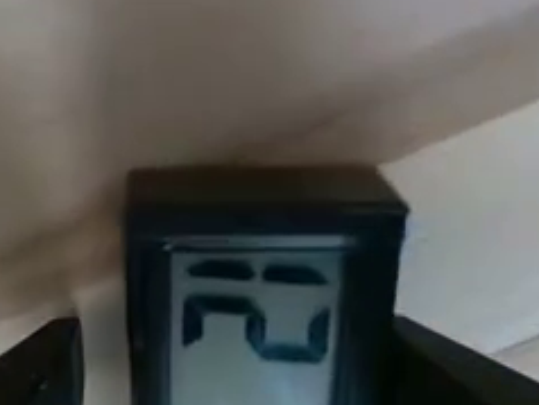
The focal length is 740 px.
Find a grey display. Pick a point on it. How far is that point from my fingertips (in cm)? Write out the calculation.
Where the fingertips would meet: at (239, 345), depth: about 10.9 cm
Grey display: at (263, 374), depth: about 10.0 cm
Forward = object depth - fingertip depth = 10.0 - 10.9 = -0.9 cm
Right of the fingertips: about 0.2 cm
Down from the fingertips: about 0.2 cm
Straight-line distance = sqrt(forward^2 + right^2 + down^2) = sqrt((-0.9)^2 + 0.2^2 + 0.2^2) = 0.9 cm
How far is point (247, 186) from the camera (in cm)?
9.6
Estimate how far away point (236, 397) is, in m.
0.101
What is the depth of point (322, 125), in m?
0.100
